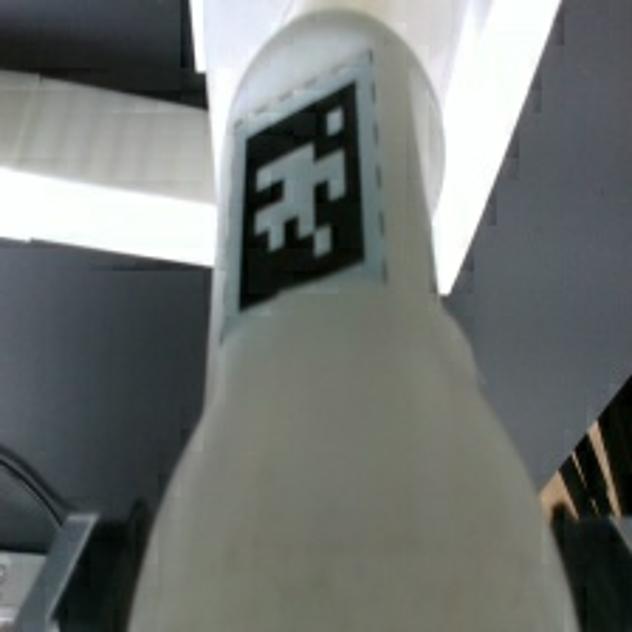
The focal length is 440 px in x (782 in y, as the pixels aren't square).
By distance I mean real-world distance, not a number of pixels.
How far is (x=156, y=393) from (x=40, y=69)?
0.138m

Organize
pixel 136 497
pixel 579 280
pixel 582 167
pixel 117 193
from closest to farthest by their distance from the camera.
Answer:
pixel 117 193, pixel 582 167, pixel 579 280, pixel 136 497

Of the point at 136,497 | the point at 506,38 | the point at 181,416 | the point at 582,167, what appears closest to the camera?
the point at 506,38

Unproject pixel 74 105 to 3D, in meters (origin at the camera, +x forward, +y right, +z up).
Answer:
(0.173, -0.095, 0.045)

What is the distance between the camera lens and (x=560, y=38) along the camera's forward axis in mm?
174

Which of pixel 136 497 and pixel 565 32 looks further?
pixel 136 497

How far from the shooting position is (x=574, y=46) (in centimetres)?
17.6

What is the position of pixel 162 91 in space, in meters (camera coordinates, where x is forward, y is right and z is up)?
(0.180, -0.064, 0.050)

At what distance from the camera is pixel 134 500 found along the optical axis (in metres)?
0.355

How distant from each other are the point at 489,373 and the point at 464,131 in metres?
0.152

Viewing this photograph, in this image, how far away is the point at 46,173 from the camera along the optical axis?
160 millimetres

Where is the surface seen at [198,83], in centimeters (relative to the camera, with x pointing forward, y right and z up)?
(17.9, -4.9, 5.1)

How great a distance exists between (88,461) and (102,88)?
0.199 meters

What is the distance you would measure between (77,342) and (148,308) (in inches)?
1.91

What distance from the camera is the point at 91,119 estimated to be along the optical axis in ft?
0.564

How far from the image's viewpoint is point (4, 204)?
0.164 m

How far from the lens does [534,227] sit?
8.77 inches

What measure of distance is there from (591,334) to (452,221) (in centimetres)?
14.8

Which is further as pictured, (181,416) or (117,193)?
(181,416)

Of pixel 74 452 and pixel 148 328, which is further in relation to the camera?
pixel 74 452

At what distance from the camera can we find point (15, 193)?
16.1cm

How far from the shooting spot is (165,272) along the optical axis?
0.759ft

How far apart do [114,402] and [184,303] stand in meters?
0.081
